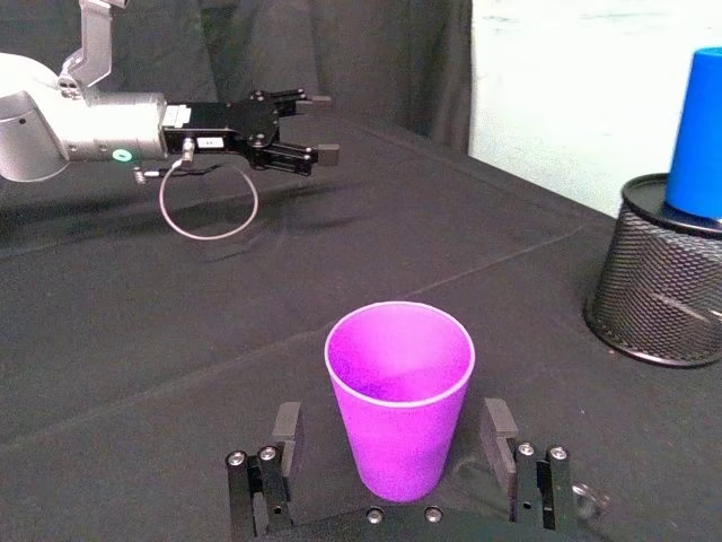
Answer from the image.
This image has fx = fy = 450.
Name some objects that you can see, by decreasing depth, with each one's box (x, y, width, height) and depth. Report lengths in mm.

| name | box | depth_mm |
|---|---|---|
| black mesh pencil holder | [584, 174, 138, 193] | 264 |
| blue cup | [666, 47, 56, 172] | 243 |
| purple plastic cup | [325, 301, 150, 200] | 228 |

